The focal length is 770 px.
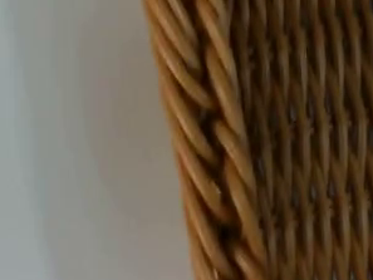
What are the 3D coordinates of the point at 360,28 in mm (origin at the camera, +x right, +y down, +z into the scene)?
(48, -31, 218)

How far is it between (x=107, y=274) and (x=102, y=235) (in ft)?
0.04

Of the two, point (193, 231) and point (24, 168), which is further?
point (24, 168)

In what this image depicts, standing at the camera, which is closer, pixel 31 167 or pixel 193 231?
pixel 193 231

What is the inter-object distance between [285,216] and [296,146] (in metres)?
0.02

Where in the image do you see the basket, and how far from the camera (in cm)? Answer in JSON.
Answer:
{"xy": [196, 146], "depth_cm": 15.1}

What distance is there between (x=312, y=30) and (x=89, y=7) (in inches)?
2.42

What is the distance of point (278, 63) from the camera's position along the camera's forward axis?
0.21 meters

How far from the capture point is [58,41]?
21.2cm

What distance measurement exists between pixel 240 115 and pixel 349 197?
7.3cm

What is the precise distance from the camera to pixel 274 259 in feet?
0.68

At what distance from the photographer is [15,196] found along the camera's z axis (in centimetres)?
20.6

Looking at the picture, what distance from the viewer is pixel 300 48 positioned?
0.694 ft

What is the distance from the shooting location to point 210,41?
0.15 metres

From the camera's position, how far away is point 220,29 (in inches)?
5.99

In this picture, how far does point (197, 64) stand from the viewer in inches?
5.98

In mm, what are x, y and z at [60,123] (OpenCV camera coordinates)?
(-34, -4, 211)
